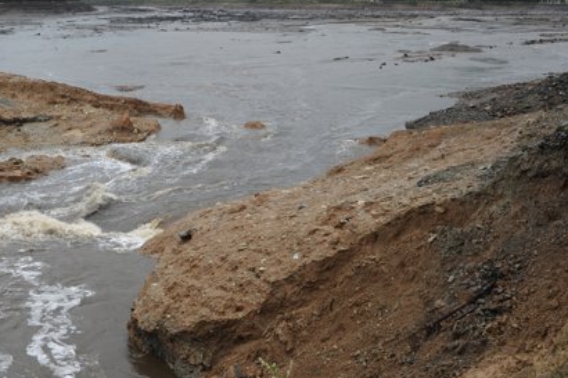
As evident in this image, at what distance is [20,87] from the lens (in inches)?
892

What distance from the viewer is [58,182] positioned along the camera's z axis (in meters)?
16.3

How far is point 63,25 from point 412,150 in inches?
2653

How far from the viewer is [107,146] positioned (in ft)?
63.9

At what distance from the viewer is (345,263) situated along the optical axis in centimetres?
861

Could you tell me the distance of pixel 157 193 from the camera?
52.0 ft

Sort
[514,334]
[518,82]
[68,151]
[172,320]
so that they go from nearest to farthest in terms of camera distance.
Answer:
[514,334] < [172,320] < [68,151] < [518,82]

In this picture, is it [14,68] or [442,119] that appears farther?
[14,68]

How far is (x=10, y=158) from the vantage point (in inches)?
696

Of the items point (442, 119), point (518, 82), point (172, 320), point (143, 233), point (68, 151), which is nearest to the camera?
point (172, 320)

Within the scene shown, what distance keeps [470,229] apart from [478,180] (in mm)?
1255

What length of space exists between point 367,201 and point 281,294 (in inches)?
87.5

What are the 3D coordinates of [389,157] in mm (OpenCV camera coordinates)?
(2127, -658, 14563)

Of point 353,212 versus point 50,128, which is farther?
point 50,128

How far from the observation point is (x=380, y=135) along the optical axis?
2245 cm

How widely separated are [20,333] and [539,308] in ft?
21.3

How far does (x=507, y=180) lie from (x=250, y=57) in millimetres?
35615

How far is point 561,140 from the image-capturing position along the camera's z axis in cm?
912

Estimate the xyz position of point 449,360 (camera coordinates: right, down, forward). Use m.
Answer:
(1.50, 1.57, 6.70)

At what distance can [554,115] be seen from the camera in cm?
1550

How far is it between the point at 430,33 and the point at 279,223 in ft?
184

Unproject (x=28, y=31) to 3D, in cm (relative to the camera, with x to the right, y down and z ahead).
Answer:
(-2486, -1538, 6585)

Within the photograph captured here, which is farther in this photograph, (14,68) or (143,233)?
(14,68)
